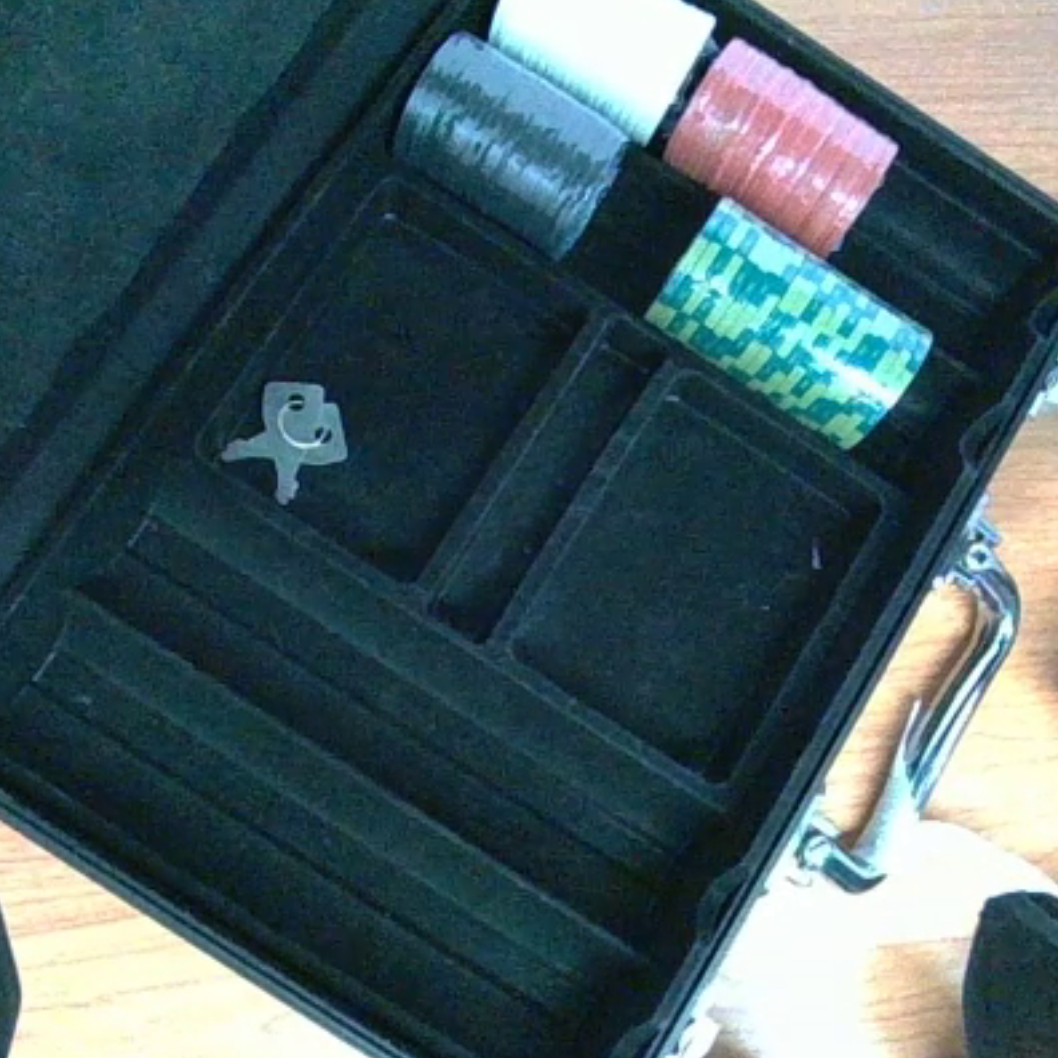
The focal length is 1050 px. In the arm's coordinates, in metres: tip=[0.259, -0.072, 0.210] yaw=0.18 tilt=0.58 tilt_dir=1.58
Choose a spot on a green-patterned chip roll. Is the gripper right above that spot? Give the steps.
Green-patterned chip roll: pixel (749, 300)
Going straight down, the gripper lands at: (414, 810)
Gap right in the picture ≈ 0.084 m
Gap up in the picture ≈ 0.129 m
Picture right, in the arm's axes = (cos(yaw), sin(yaw)) = (cos(0.18), sin(0.18)) = (0.984, 0.179)
Picture up, in the arm's axes = (-sin(yaw), cos(yaw)) = (-0.179, 0.984)
Move = gap right · picture right + gap up · picture up = 0.084 · (0.984, 0.179) + 0.129 · (-0.179, 0.984) = (0.060, 0.142) m
Goal = tip + move = (0.259, -0.072) + (0.060, 0.142) = (0.319, 0.070) m
Distance to move = √(0.060² + 0.142²) = 0.154 m
Lined up (within 0.02 m)? 0.154 ≥ 0.02, so no
